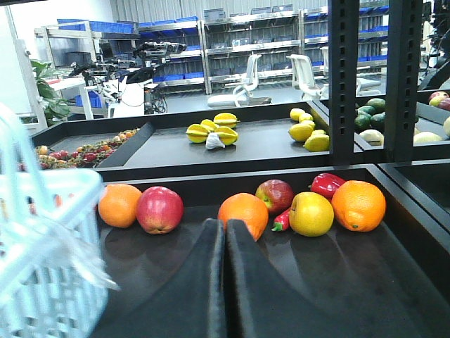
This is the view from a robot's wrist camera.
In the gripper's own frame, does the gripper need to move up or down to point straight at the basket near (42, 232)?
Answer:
Down.
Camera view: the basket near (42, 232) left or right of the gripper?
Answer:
Left.
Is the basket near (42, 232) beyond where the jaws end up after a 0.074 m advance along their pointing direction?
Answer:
Yep.
